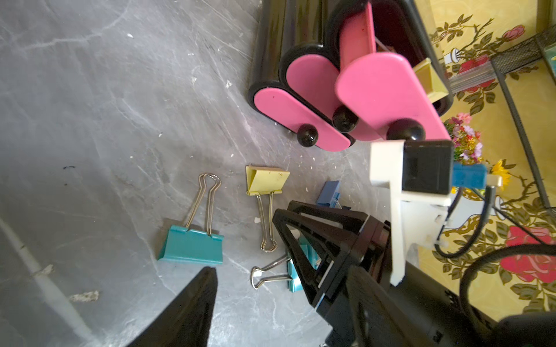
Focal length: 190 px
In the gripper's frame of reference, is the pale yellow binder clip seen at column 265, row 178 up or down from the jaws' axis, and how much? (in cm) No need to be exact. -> down 3
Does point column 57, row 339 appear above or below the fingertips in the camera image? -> below
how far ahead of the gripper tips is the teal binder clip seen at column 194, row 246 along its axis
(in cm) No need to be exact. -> 6
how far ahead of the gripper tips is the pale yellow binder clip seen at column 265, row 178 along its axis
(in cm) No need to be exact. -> 15
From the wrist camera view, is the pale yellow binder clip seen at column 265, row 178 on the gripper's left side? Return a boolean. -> true
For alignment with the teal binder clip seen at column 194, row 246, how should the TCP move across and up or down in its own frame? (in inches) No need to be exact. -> left 3 and down 2
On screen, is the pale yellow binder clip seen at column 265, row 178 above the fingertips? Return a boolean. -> true
